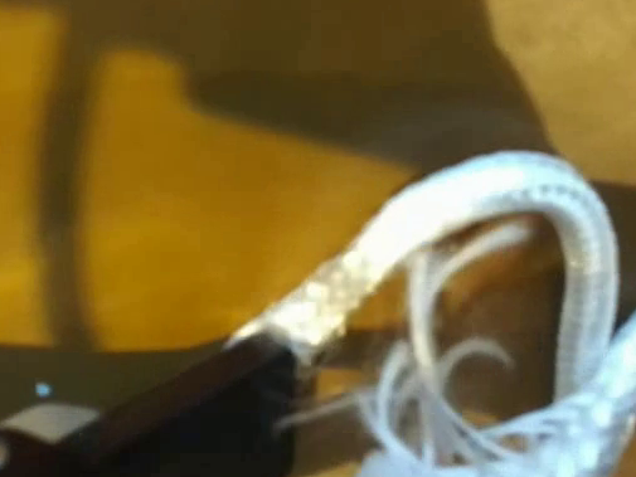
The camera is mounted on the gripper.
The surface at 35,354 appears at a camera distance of 5.1 inches.
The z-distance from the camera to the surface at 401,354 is 5.5 inches.
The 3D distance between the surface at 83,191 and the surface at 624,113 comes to 3.0 inches.
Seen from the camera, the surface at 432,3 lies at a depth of 4.7 inches.
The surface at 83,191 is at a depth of 4.8 inches.
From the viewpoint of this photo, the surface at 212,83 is 4.6 inches away.
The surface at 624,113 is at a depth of 5.2 inches.
